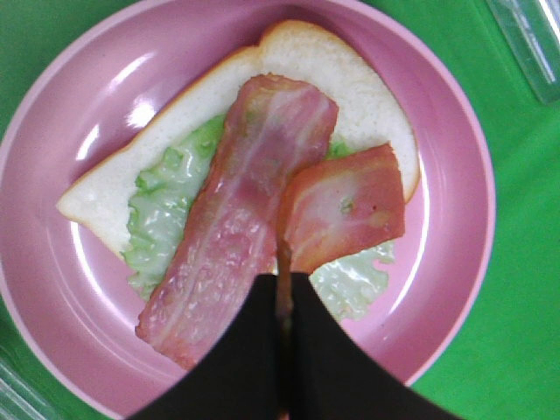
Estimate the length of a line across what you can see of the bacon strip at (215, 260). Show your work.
Physical span ≈ 13.0 cm
Endpoints: (170, 358), (300, 82)
Apparent span = √((300 − 170)² + (358 − 82)²) = 305 px
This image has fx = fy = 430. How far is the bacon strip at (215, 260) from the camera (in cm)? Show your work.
Depth = focal length × physical span ÷ apparent span = 430 × 13.0 ÷ 305 = 18.3 cm
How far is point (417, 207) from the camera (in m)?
0.205
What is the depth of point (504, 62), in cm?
20.6
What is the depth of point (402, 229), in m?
0.181
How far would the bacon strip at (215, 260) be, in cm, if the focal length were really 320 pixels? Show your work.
Depth = focal length × physical span ÷ apparent span = 320 × 13.0 ÷ 305 = 13.6 cm
